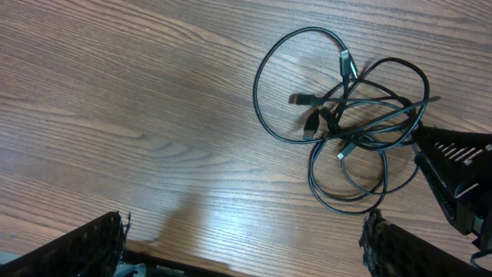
fingertip-to-small plug @ (311, 125) distance (m): 0.258
